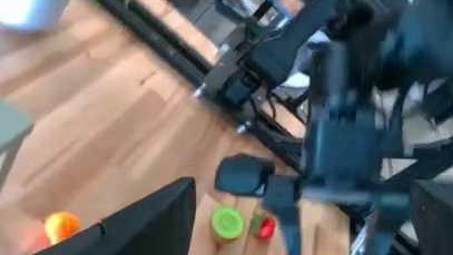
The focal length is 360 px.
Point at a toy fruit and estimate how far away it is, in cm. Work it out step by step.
Position in the image: (226, 219)
Edge pixels: (228, 207), (228, 242)
Size in the image = 242 - 207 = 35 px
Physical size ≈ 4.8 cm
Depth = focal length × physical size / size in the image = 360 × 4.8 / 35 = 49.4 cm
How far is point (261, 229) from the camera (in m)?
0.547
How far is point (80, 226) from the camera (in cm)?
38.4
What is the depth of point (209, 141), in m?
0.613
